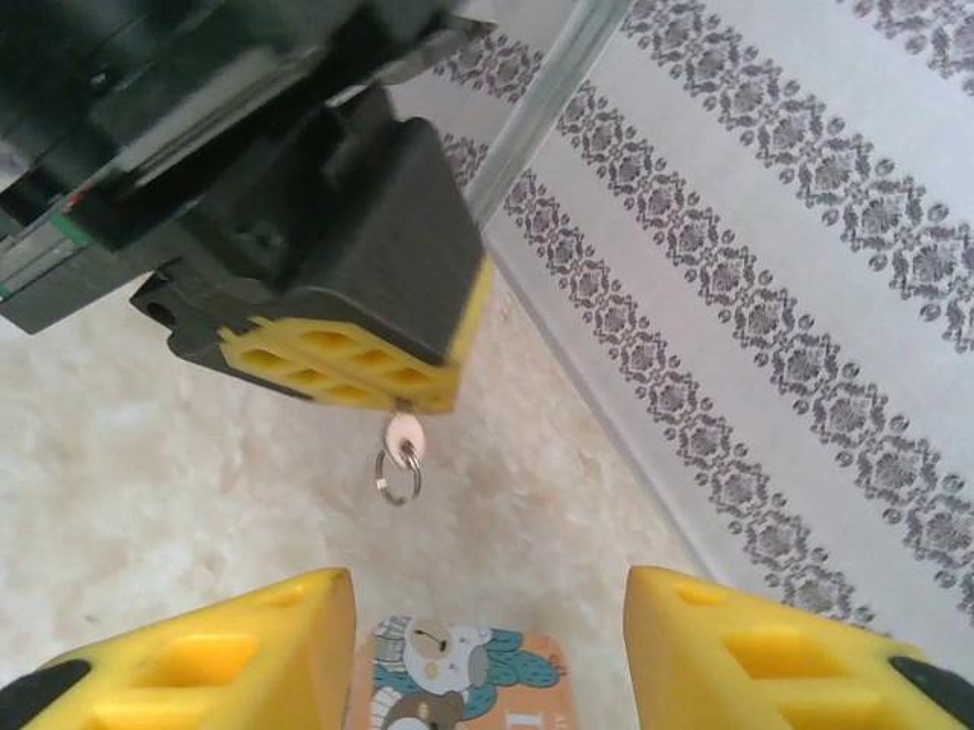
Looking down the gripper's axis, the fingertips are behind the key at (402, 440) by 6 cm.
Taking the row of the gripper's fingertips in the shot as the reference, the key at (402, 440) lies above it.
